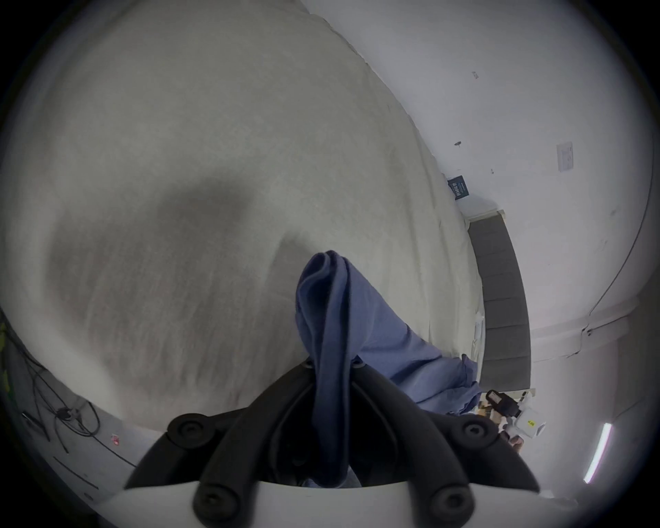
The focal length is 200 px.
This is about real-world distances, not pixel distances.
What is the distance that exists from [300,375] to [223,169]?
121mm

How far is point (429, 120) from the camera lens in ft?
2.566

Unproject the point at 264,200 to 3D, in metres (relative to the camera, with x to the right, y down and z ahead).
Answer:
(-0.042, -0.041, 0.117)

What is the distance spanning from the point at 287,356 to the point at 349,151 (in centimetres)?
20.8

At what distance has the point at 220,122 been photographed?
3.75 inches

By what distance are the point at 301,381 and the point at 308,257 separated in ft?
0.275

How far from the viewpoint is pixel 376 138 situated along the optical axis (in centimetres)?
26.3

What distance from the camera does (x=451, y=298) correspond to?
42.8 centimetres

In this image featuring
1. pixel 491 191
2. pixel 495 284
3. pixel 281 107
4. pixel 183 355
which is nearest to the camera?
pixel 183 355

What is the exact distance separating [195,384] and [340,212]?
0.164 meters

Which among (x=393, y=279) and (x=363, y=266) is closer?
(x=363, y=266)

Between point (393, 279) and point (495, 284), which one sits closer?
point (393, 279)

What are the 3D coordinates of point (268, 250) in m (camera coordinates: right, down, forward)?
(-0.038, -0.009, 0.116)

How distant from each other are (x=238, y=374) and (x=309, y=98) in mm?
258

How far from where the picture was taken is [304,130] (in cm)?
15.1

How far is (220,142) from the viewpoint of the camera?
0.315 ft

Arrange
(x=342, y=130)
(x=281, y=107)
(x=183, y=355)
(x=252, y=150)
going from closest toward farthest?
1. (x=183, y=355)
2. (x=252, y=150)
3. (x=281, y=107)
4. (x=342, y=130)

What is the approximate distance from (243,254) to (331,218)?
0.267 ft

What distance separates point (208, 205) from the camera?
91 mm

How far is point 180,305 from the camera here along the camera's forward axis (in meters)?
0.077

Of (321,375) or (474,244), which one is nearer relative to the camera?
(321,375)

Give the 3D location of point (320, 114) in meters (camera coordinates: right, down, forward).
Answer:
(-0.011, -0.162, 0.171)

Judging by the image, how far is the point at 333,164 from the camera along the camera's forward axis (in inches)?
6.78
